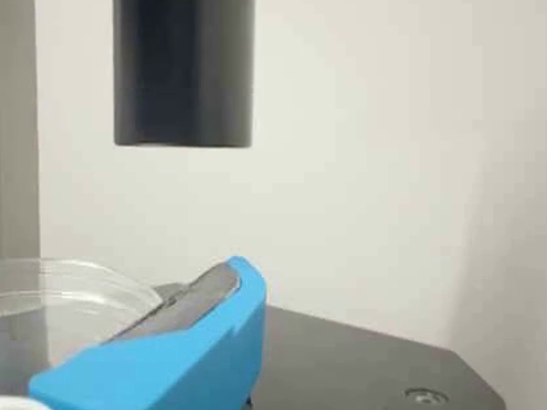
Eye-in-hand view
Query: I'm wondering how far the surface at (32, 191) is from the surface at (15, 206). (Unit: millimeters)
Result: 12 millimetres
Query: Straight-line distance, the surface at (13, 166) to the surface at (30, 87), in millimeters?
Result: 40 millimetres
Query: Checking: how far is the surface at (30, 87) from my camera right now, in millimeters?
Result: 274 millimetres
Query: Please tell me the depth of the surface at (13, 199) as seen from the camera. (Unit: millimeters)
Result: 279 millimetres
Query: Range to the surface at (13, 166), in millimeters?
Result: 276 millimetres
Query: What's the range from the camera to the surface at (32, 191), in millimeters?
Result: 286 millimetres
